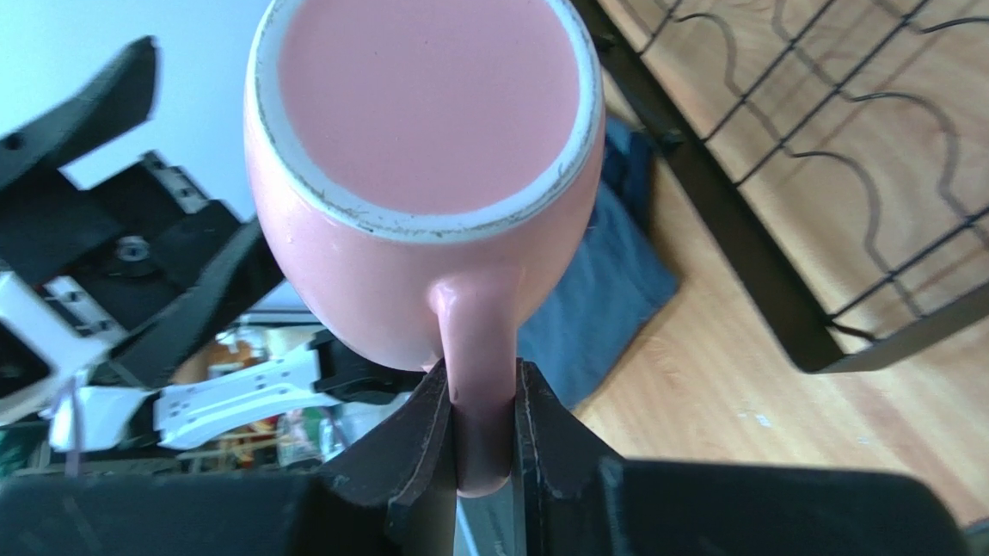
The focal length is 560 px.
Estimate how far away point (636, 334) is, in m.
0.409
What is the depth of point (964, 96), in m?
0.245
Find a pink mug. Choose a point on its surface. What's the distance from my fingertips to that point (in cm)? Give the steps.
Where the fingertips would meet: pixel (481, 365), depth ~ 14.9 cm
Pink mug: pixel (424, 117), depth ~ 9.3 cm
Ahead = object depth - fingertip depth = 9.3 - 14.9 = -5.6 cm
Right of the fingertips ~ -0.9 cm
Down from the fingertips ~ -4.8 cm
Total distance = sqrt(ahead**2 + right**2 + down**2) = sqrt((-5.6)**2 + (-0.9)**2 + (-4.8)**2) = 7.4 cm
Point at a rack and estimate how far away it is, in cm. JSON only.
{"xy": [760, 77], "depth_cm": 32.6}
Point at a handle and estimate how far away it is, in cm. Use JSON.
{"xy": [474, 298], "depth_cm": 10.0}
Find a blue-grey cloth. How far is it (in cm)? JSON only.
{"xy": [615, 287], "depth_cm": 38.6}
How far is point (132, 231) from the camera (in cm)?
30.3
